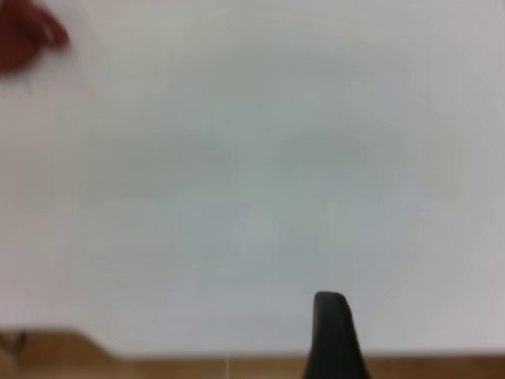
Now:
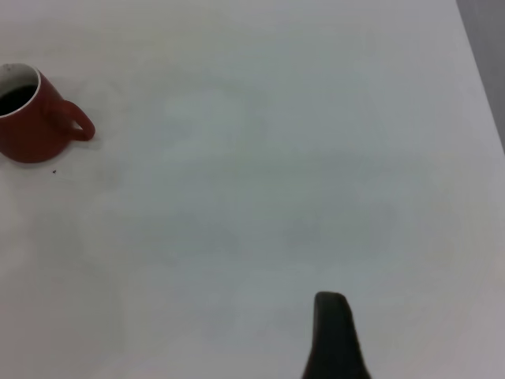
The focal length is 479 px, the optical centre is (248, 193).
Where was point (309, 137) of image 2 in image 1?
[315, 61]
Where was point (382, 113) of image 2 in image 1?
[396, 34]
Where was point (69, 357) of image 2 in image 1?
[65, 290]
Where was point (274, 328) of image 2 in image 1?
[274, 264]
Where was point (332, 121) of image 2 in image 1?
[341, 42]
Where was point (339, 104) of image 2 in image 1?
[349, 23]
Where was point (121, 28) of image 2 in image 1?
out of view
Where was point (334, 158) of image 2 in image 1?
[341, 85]
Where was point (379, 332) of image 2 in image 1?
[380, 269]
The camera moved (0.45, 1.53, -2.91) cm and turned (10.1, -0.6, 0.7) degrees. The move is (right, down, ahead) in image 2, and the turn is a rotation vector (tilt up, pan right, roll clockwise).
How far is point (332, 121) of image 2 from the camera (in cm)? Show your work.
Same point in image 1: (341, 42)
Lens distortion: small
With the camera's turn undone = (341, 42) rotated by (-10.1, 0.6, -0.7) degrees = (341, 130)
Shift in x = 341 - 332 = 9 px, too small to triangulate
Depth: about 58.4 cm
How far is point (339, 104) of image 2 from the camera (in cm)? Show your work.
Same point in image 1: (349, 23)
Lens distortion: small
With the camera's turn undone = (349, 23) rotated by (-10.1, 0.6, -0.7) degrees = (348, 112)
Shift in x = 348 - 339 = 9 px, too small to triangulate
Depth: about 59.5 cm
